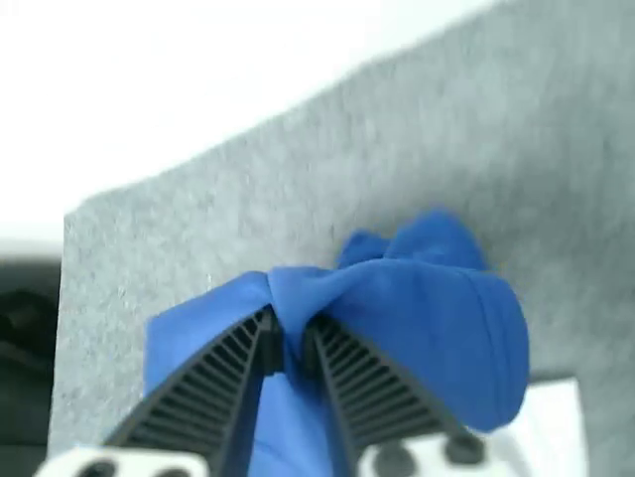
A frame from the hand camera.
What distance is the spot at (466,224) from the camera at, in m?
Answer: 0.310 m, roughly.
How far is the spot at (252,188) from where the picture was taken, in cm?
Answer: The camera is 40.5 cm from the spot at (252,188).
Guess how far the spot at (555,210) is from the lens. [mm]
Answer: The spot at (555,210) sits about 287 mm away.
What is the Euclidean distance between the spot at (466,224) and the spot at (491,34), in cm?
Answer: I'd say 15.1 cm.
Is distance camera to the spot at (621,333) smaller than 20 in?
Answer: Yes
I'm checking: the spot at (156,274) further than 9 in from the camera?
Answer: Yes
